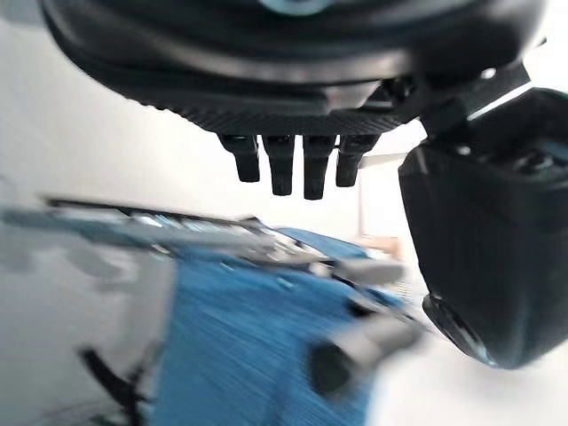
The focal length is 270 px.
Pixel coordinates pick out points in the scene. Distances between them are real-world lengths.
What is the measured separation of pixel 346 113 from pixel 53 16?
6.0cm

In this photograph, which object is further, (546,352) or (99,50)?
(546,352)

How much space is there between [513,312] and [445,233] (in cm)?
2.3

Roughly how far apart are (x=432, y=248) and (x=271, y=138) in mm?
76

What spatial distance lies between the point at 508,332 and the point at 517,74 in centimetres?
5.9

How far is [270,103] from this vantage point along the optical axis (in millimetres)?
60

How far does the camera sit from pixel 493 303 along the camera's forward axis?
0.068 meters

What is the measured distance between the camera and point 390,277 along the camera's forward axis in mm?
287

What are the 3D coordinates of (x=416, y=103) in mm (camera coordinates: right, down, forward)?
(27, -26, 61)

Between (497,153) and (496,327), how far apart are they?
0.045 m

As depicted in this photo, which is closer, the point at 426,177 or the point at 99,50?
the point at 99,50

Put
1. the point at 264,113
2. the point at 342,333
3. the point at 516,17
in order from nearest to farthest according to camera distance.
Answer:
the point at 516,17, the point at 264,113, the point at 342,333

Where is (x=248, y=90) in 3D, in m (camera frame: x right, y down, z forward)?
(-0.010, -0.027, 0.056)

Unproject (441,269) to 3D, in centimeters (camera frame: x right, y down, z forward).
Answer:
(4.2, 1.4, 8.0)

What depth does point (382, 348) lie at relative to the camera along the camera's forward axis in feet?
0.521

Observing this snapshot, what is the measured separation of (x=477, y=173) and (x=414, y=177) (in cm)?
1.7

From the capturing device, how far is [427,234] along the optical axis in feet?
0.256

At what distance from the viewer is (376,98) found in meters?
0.063

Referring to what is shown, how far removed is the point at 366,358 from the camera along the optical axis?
0.147 m

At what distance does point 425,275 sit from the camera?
0.088m

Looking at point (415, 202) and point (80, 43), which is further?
point (415, 202)

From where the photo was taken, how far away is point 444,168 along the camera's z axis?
0.064 meters

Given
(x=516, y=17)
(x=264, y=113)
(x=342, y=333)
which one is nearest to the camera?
(x=516, y=17)
